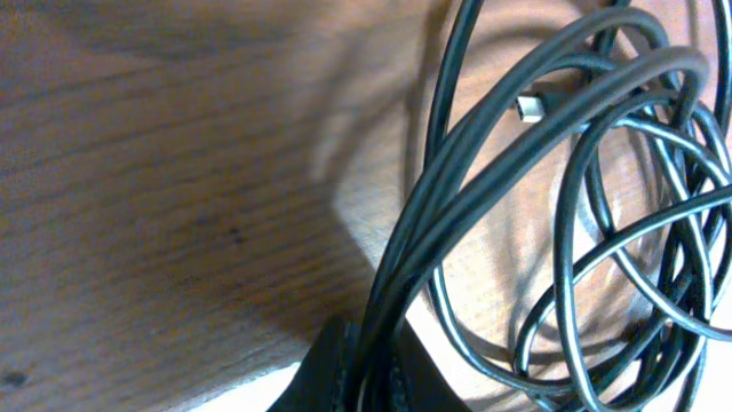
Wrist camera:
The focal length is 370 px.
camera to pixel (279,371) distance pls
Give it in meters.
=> 0.092 m
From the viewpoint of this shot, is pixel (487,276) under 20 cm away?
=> Yes
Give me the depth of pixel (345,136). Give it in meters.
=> 0.086 m
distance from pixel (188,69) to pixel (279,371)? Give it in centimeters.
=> 7.2 cm
